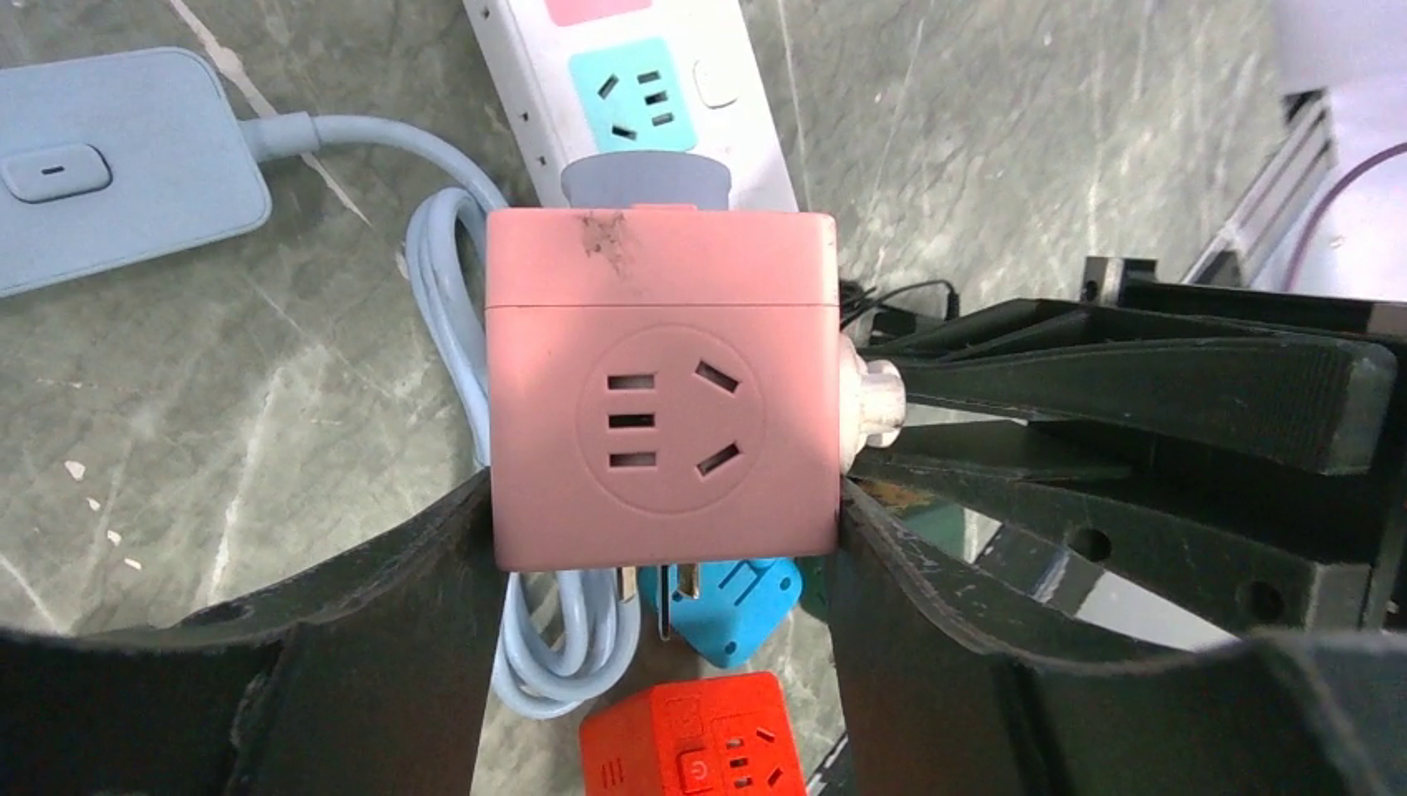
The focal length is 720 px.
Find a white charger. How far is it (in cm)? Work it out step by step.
Position in the image: (628, 75)
Endpoints: (503, 105), (767, 105)
Apparent span = 767 − 503 = 264 px
True span ≈ 8.6 cm
Distance from the camera = focal length × true span / apparent span = 720 × 8.6 / 264 = 23.5 cm
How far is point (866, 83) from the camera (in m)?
0.317
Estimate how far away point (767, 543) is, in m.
0.120
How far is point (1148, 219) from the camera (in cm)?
46.6
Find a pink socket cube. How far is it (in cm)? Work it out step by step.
Position in the image: (661, 314)
Endpoints: (659, 208), (667, 562)
Apparent span = √((667 − 659)² + (562 − 208)²) = 354 px
True span ≈ 5.8 cm
Distance from the camera = focal length × true span / apparent span = 720 × 5.8 / 354 = 11.8 cm
